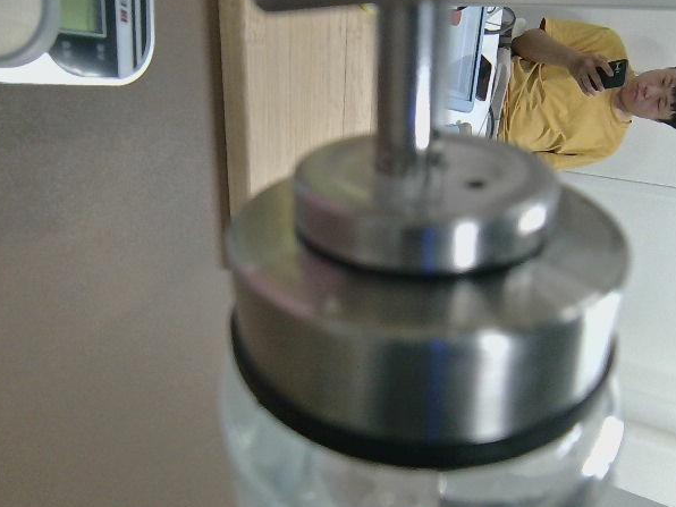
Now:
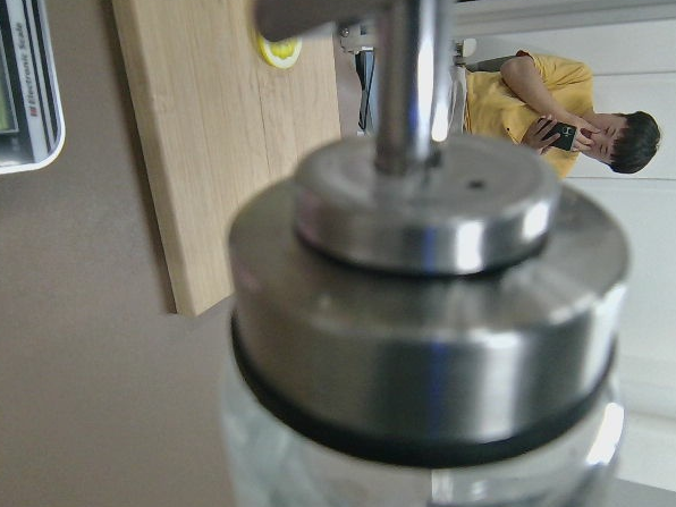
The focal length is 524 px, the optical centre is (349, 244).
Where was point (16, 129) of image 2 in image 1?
[103, 34]
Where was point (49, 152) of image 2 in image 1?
[135, 67]
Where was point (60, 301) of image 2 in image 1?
[120, 241]
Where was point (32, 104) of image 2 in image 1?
[123, 8]
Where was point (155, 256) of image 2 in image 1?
[220, 205]
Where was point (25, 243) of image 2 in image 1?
[92, 171]
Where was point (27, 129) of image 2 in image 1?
[115, 37]
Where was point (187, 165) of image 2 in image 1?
[268, 106]
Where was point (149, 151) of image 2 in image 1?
[230, 85]
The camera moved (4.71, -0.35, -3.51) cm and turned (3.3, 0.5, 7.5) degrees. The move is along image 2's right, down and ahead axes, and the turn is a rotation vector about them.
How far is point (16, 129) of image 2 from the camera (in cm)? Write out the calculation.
Same point in image 1: (103, 34)
Lens distortion: small
Without the rotation = (103, 34) rotated by (-3.3, -0.5, -7.5) degrees = (79, 101)
Shift in x = 79 − 16 = 63 px
Pixels from centre = 79 − 349 = -270 px
Depth = (focal length × move right − pixels from centre × move ahead) ÷ shift = (524 × 4.71 − (-270) × (-3.51)) ÷ 63 = (2468.04 − 947.7) ÷ 63 = 1520.34 ÷ 63 = 24.1 cm
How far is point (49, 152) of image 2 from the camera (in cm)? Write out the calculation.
Same point in image 1: (135, 67)
Lens distortion: small
Without the rotation = (135, 67) rotated by (-3.3, -0.5, -7.5) degrees = (114, 128)
Shift in x = 114 − 49 = 65 px
Pixels from centre = 114 − 349 = -235 px
Depth = (focal length × move right − pixels from centre × move ahead) ÷ shift = (524 × 4.71 − (-235) × (-3.51)) ÷ 65 = (2468.04 − 824.85) ÷ 65 = 1643.19 ÷ 65 = 25.3 cm
